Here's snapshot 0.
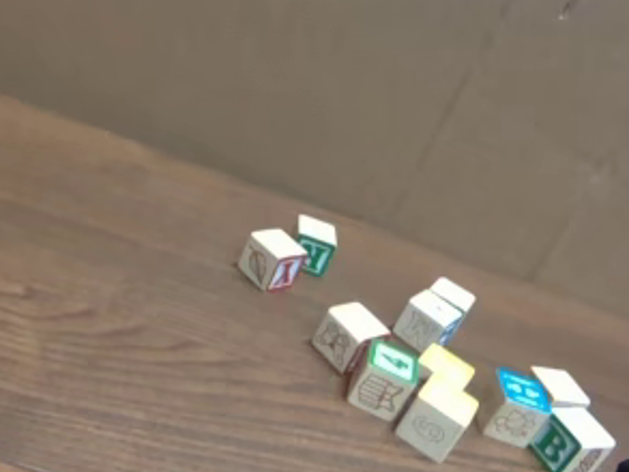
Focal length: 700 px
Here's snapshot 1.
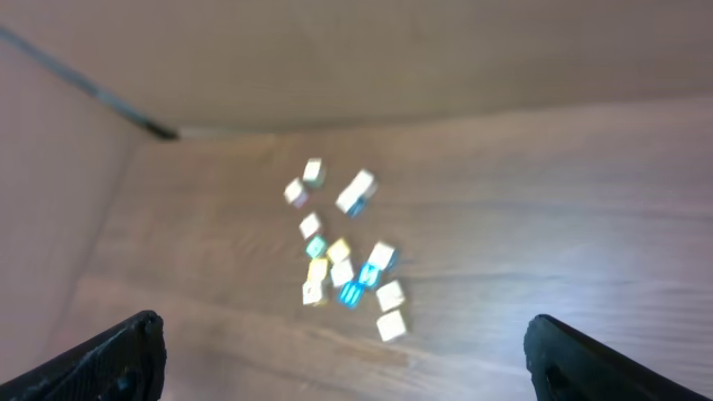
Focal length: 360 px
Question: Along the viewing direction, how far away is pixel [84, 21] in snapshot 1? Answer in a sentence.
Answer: It's 622 mm away.

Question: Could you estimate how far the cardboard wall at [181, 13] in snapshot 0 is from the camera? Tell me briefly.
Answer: Roughly 583 mm.

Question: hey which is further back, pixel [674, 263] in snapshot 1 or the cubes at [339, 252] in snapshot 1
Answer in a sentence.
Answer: I think the cubes at [339, 252] in snapshot 1.

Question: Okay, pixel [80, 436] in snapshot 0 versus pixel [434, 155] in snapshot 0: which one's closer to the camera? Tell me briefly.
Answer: Pixel [80, 436] in snapshot 0, by the look of it.

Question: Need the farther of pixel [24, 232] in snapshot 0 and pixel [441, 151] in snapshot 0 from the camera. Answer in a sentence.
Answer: Pixel [441, 151] in snapshot 0 sits farther back.

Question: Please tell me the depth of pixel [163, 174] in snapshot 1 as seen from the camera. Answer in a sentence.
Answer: That's 908 mm.

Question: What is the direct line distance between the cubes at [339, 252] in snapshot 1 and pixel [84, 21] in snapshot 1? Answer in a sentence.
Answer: The distance is about 596 mm.

